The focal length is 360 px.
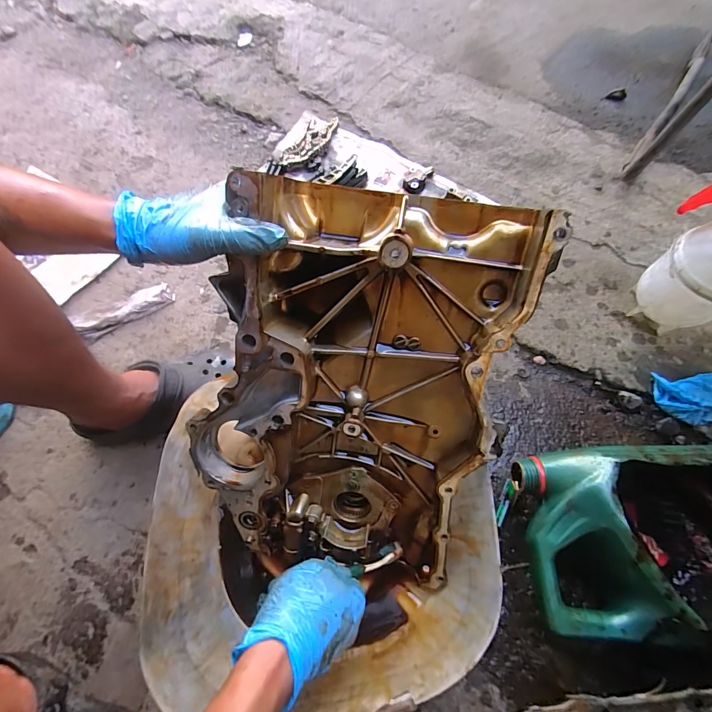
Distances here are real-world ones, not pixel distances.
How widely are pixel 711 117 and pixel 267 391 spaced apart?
1021 millimetres

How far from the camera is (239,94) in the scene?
83.2 centimetres

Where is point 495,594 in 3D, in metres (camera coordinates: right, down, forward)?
(0.117, 0.201, 0.306)

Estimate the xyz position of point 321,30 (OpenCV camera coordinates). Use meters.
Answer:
(-0.084, -0.783, 0.876)

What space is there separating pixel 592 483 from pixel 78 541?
62.0cm

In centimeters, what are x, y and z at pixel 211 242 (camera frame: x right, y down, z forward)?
(-10.9, -8.6, 27.5)

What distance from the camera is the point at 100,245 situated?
295 millimetres

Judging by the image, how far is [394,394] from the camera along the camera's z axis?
0.355 metres

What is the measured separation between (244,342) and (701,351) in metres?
0.656

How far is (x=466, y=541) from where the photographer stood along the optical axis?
37.9 centimetres

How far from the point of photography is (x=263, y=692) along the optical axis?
0.230 meters

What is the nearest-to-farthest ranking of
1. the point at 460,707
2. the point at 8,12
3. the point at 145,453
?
the point at 460,707, the point at 145,453, the point at 8,12

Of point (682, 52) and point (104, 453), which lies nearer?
point (104, 453)

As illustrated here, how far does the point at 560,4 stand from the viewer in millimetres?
878

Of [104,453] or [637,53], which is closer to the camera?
[104,453]

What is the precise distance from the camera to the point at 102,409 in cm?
42.6

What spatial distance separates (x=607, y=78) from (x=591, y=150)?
0.224m

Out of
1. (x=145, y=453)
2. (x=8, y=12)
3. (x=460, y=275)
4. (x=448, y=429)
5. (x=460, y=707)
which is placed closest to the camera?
(x=460, y=275)

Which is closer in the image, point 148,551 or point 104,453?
point 148,551

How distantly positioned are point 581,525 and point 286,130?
2.857 feet

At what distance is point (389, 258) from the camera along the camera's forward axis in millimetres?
288

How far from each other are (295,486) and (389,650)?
19.5 cm

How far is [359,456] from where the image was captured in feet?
1.262
